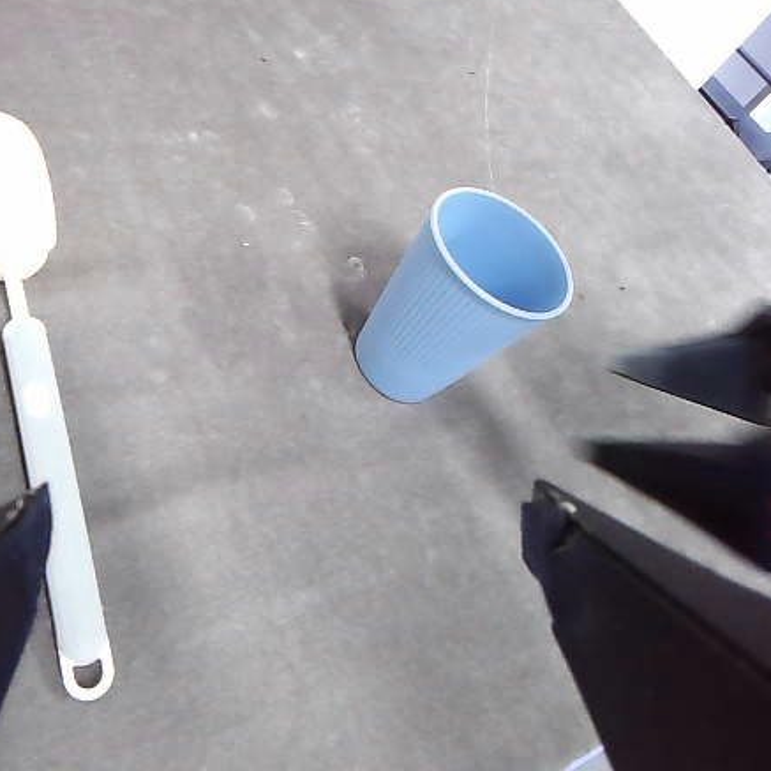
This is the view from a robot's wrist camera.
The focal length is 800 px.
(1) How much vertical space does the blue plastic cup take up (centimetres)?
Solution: 10.7
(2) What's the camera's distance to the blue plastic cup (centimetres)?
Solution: 44.4
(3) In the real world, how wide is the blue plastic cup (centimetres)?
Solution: 6.9
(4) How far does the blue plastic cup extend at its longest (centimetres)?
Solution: 12.1
